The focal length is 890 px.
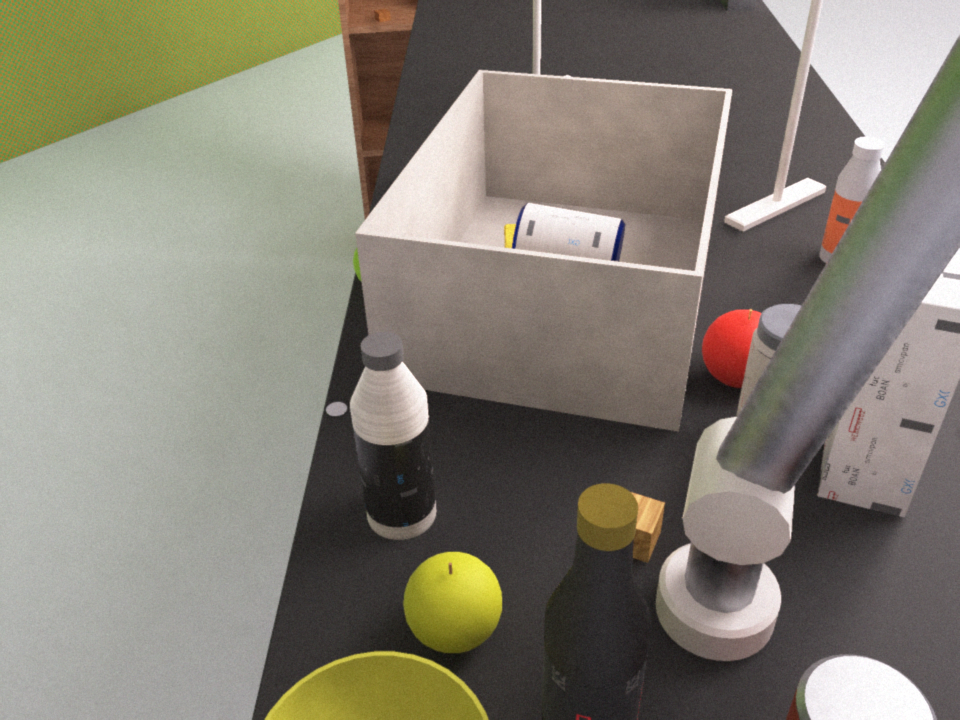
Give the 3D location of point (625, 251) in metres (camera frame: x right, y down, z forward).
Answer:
(0.174, -0.130, 1.065)

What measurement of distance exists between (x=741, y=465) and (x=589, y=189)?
2.150 feet

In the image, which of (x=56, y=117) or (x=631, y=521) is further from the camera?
(x=56, y=117)

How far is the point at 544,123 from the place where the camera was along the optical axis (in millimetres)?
1098

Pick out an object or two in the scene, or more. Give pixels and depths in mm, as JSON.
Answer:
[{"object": "bottle", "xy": [597, 617], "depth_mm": 472}]

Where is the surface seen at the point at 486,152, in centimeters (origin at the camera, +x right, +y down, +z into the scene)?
(0.8, -26.6, 114.4)

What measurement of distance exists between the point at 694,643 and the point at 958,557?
0.240 m

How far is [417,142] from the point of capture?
132.7 centimetres

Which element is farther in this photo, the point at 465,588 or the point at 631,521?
the point at 465,588

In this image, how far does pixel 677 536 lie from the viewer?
0.726m

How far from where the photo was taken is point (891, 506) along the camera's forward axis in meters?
0.732

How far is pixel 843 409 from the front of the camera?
1.653 ft

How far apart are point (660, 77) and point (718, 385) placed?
0.807 m

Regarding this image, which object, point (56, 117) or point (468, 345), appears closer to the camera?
point (468, 345)

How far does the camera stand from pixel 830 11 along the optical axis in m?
4.136

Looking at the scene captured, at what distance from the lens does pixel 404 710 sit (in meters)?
0.594

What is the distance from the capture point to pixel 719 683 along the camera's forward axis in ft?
2.040

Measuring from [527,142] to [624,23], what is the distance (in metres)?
0.744
